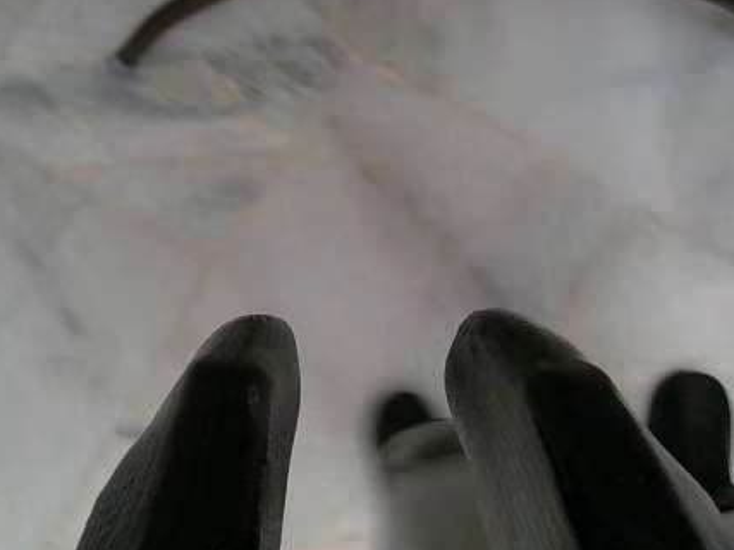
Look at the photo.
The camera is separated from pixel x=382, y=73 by 697 mm.
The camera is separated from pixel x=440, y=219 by 678 mm.
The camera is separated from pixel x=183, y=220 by 690 mm.
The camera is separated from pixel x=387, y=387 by 664 mm.
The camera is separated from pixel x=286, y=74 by 703 mm.
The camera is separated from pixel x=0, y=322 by 692 mm.
